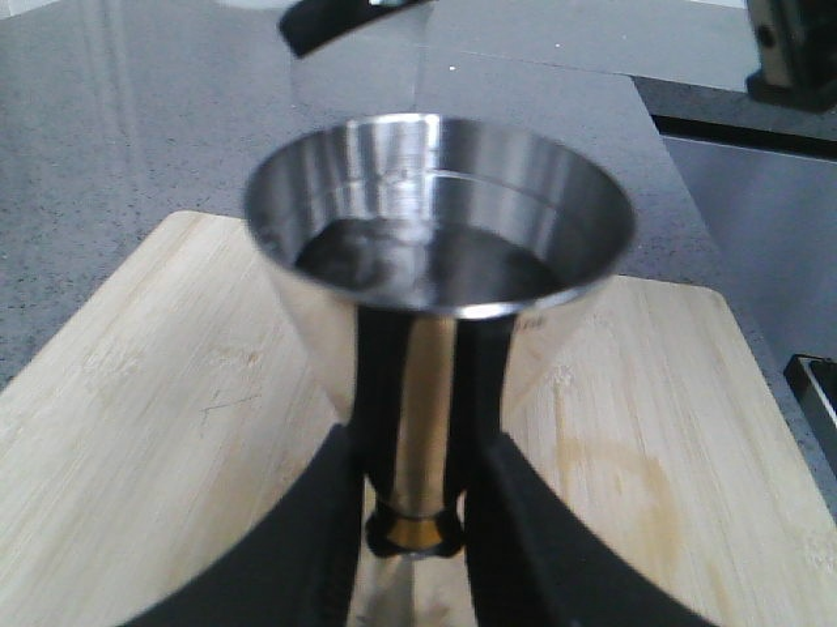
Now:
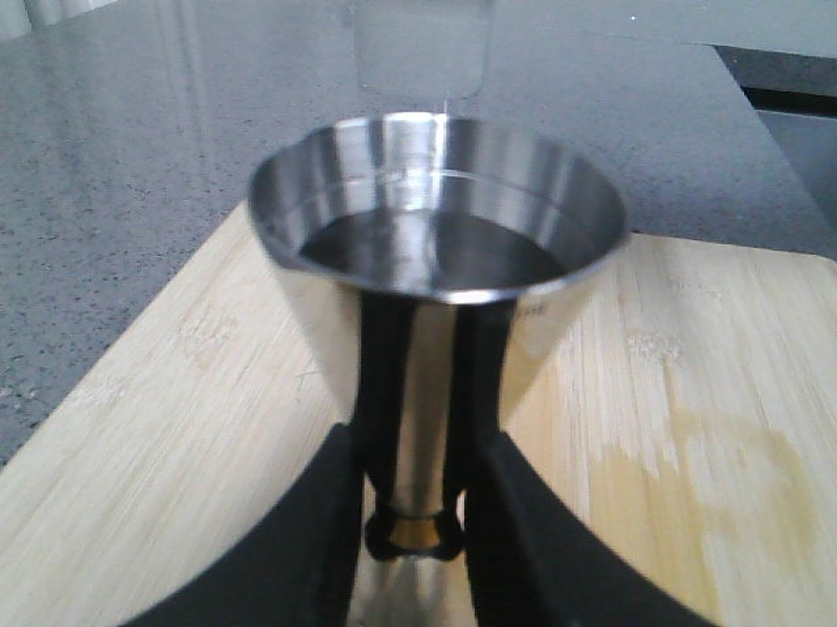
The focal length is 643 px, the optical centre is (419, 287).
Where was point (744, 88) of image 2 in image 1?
[654, 116]
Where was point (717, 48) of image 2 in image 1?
[633, 79]
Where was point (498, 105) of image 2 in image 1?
hidden
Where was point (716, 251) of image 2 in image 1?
[612, 282]
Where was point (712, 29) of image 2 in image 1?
[629, 60]
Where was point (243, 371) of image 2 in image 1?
[148, 405]
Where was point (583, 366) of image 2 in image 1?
hidden
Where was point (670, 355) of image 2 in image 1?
[561, 384]
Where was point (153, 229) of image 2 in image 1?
[65, 254]
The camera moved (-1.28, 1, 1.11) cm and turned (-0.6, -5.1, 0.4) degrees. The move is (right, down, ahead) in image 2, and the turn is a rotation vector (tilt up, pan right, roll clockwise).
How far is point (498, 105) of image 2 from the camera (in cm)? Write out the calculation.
In image 1: hidden, so can't triangulate
Depth ≈ 49.6 cm
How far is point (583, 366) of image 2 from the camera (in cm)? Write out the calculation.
In image 1: hidden, so can't triangulate
Depth ≈ 22.7 cm
